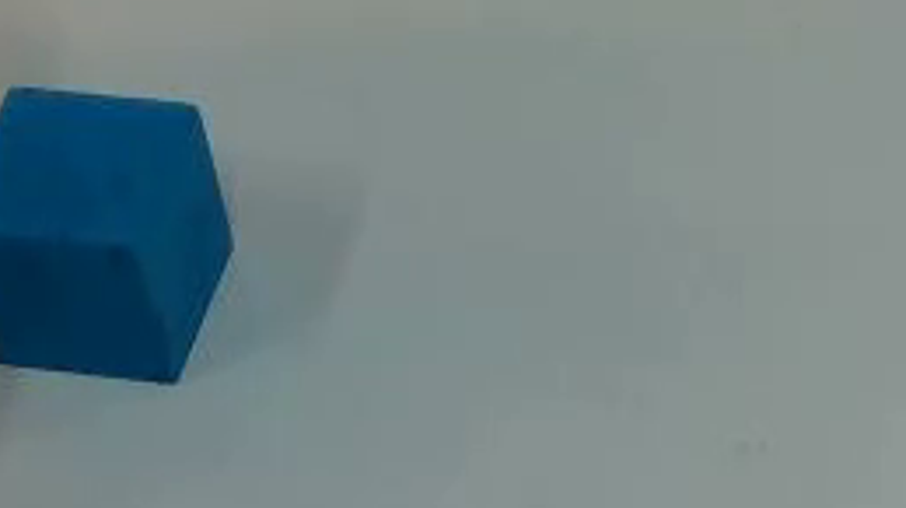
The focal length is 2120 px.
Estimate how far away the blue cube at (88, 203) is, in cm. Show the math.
Physical size ~ 6.6 cm
Opposite edges: (72, 368), (99, 97)
Size in pixels = sqrt((99 - 72)**2 + (368 - 97)**2) = 272 px
Depth = focal length * physical size / size in pixels = 2120 * 6.6 / 272 = 51.4 cm
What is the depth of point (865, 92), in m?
0.571
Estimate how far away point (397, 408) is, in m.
0.511
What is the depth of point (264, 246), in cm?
54.9
